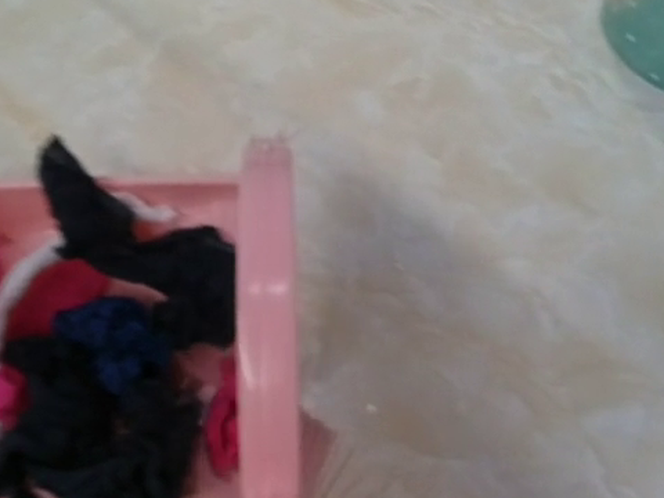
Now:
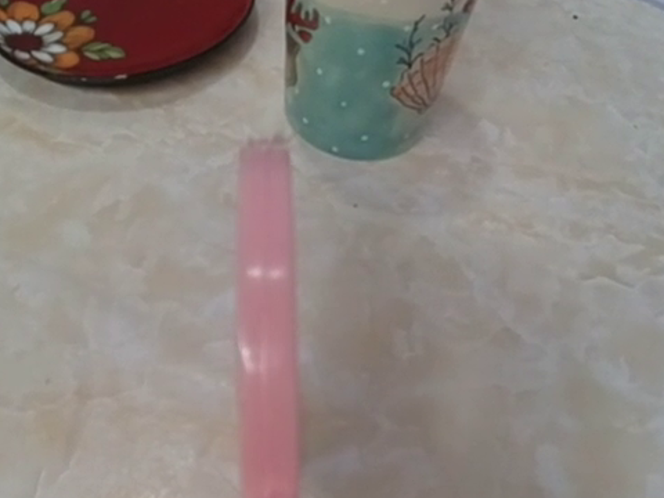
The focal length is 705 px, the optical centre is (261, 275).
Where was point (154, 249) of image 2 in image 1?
[454, 142]
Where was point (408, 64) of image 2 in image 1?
out of view
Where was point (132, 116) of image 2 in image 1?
out of view
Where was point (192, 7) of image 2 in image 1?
out of view
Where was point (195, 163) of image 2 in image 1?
[503, 56]
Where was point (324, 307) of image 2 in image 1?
[626, 247]
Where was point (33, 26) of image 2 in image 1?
out of view
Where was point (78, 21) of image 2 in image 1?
out of view
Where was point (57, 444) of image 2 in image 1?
[330, 336]
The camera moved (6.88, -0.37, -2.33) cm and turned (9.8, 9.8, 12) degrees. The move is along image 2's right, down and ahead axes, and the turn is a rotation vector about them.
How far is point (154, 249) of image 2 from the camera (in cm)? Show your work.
In image 1: (454, 142)
Lens distortion: small
With the camera's turn undone = (454, 142) rotated by (-9.8, -9.8, -12) degrees = (309, 243)
Parallax in x = 309 - 154 = 155 px
Pixels from centre = 309 - 261 = 48 px
Depth = (focal length * move right - pixels from centre * move ahead) / parallax = (705 * 6.88 - 48 * (-2.33)) / 155 = (4850.4 - (-111.84)) / 155 = 4962.24 / 155 = 32.0 cm
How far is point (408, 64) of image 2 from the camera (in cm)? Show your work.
In image 1: out of view, so can't triangulate
Depth ~ 29.0 cm
